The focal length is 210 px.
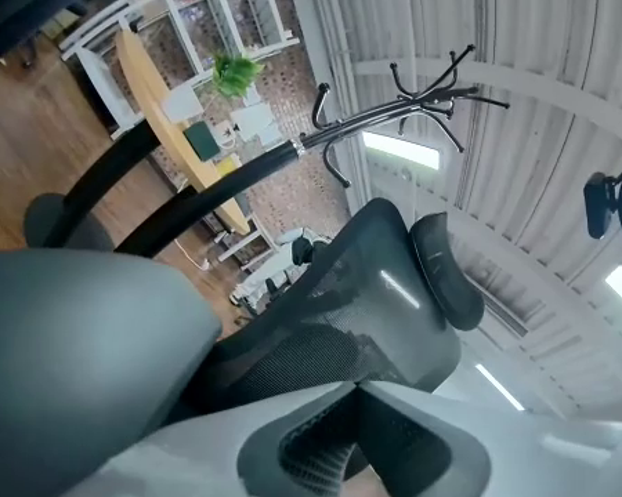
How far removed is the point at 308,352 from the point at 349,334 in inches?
3.23

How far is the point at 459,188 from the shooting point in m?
2.031

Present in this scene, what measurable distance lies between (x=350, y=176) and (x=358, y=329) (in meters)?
3.296

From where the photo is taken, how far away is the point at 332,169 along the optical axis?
476 millimetres

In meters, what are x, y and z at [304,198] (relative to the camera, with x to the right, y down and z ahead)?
(-0.108, -0.803, 3.332)

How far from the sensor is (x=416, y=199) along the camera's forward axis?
2618 millimetres

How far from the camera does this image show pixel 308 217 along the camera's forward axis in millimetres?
3539

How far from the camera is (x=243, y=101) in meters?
2.325

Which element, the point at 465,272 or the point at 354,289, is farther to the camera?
the point at 465,272

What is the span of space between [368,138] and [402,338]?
242.3cm

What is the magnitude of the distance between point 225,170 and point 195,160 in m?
0.550

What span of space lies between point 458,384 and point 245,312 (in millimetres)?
3940

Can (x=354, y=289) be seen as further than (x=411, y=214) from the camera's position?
No

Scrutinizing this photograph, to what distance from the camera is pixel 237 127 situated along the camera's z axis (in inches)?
35.88

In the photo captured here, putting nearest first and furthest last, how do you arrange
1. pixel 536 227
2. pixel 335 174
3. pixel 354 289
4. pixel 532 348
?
1. pixel 354 289
2. pixel 335 174
3. pixel 536 227
4. pixel 532 348

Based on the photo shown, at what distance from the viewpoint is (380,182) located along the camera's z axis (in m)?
3.000

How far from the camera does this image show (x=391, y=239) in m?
0.411

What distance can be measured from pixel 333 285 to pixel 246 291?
6.717 ft

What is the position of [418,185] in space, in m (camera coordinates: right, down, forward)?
(1.483, -0.933, 2.677)

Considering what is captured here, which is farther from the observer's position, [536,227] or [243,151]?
[243,151]

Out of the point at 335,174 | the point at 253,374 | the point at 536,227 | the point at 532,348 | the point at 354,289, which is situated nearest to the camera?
the point at 253,374

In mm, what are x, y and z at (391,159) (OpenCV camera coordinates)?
(1074, -1265, 2661)

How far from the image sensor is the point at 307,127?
2808 millimetres
